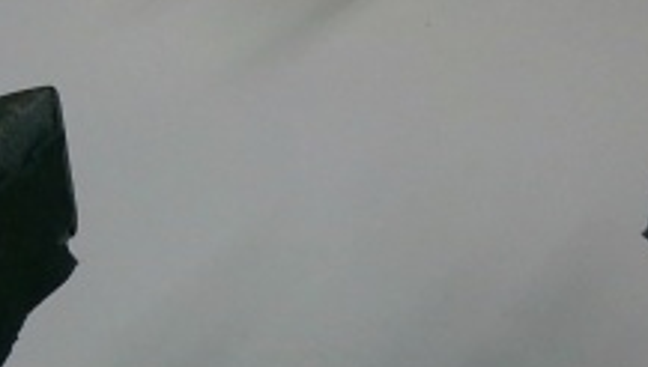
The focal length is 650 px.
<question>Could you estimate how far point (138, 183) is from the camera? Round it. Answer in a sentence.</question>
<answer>It's about 0.20m away.</answer>
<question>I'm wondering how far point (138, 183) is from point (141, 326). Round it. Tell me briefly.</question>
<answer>Around 0.05m, point to point.</answer>
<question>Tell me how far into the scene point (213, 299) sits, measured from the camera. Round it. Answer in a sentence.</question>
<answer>Point (213, 299) sits about 0.17m away.</answer>
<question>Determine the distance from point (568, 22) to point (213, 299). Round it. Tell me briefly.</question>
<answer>Somewhere around 0.15m.</answer>
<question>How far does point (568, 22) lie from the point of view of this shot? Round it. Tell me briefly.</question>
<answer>Depth: 0.22m.</answer>
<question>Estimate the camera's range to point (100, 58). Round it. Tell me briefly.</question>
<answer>Around 0.26m.</answer>
